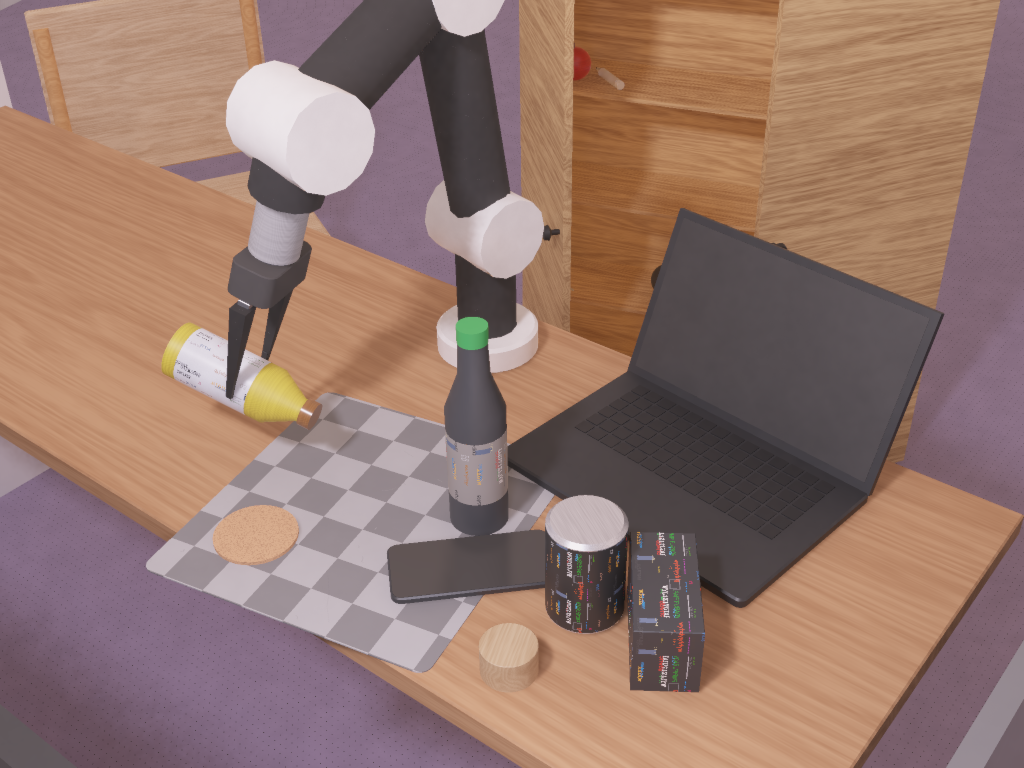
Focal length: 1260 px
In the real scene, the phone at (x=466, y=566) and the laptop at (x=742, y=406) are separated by 0.37m, point to point.
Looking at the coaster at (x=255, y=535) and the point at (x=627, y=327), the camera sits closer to the coaster at (x=255, y=535).
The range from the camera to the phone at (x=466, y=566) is 1.21m.
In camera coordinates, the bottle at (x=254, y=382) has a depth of 1.28m.
